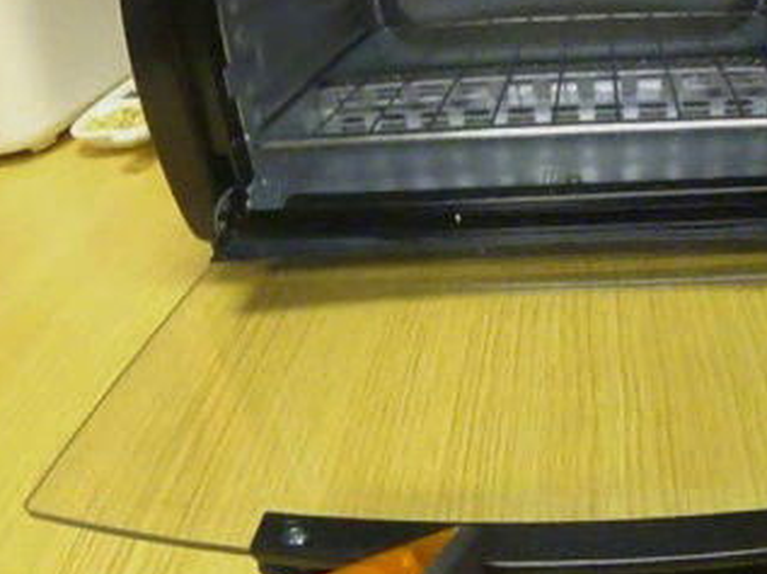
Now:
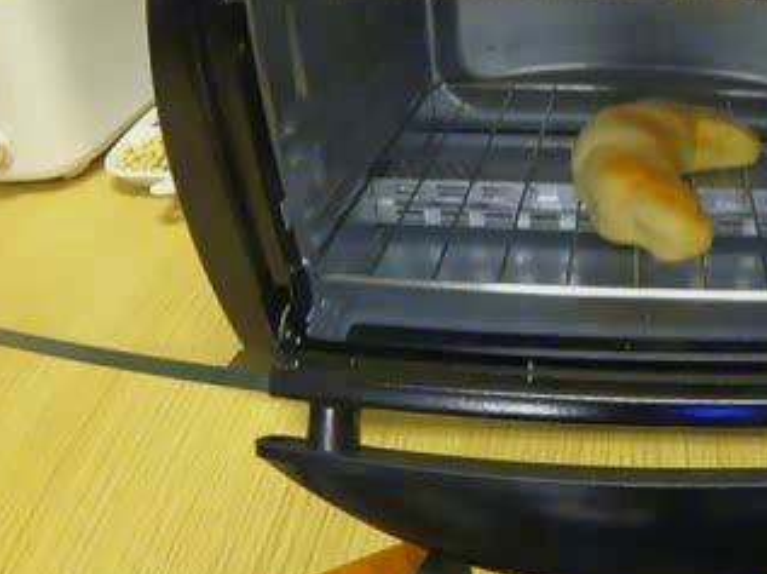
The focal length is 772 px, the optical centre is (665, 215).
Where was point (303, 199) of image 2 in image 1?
[245, 75]
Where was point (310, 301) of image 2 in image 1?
[251, 176]
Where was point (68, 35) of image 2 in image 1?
[40, 11]
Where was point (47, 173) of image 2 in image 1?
[16, 145]
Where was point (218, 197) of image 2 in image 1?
[169, 73]
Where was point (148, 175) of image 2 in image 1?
[113, 133]
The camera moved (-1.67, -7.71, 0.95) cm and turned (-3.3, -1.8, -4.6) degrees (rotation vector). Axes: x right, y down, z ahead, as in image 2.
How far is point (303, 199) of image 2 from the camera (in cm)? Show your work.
Match in image 1: (245, 75)
Lens distortion: too large to triangulate
Estimated depth ≈ 25.2 cm
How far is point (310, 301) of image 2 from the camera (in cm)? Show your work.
Match in image 1: (251, 176)
Lens distortion: too large to triangulate
Estimated depth ≈ 25.8 cm
